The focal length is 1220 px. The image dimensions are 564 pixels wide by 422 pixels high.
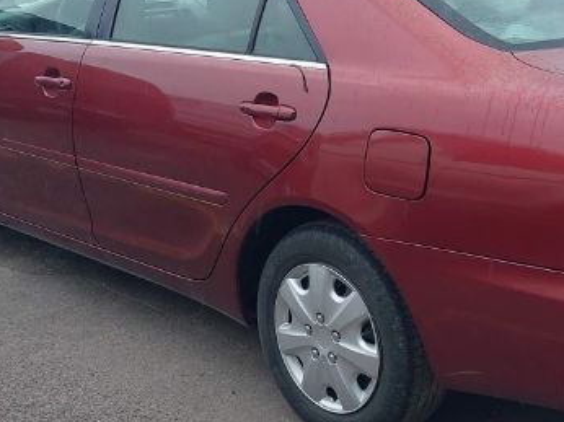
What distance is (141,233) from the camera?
425 cm

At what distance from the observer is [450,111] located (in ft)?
10.3

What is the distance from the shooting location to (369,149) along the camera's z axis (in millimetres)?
3291

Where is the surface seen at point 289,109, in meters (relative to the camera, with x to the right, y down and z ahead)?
(0.02, -0.29, 3.55)

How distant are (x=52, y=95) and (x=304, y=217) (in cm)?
135

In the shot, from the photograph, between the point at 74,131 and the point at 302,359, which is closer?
the point at 302,359

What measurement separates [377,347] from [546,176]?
31.0 inches

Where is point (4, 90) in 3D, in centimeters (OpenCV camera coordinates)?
(-107, -47, 480)

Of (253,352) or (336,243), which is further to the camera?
(253,352)

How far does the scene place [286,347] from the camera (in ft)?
12.2

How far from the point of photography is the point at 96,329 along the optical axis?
4.67 m

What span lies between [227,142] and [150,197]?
0.50 m

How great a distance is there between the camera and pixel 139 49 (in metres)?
4.18

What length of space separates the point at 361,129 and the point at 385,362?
0.65 m

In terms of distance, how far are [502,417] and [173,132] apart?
1382 mm

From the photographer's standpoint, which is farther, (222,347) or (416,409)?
(222,347)

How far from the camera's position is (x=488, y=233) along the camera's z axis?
301cm

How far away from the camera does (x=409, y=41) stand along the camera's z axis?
10.9 ft

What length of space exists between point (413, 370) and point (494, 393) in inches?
10.5

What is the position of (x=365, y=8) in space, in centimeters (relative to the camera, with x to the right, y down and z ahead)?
(24, -58, 348)

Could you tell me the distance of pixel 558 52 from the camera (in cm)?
322
